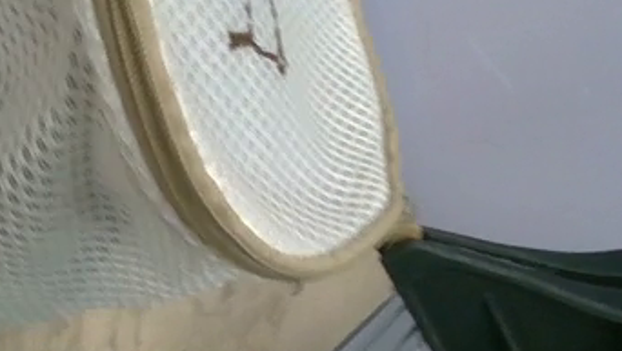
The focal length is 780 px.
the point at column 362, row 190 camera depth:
229 mm.
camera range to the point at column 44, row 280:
201 mm.
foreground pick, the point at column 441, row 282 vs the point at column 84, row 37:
The point at column 84, row 37.
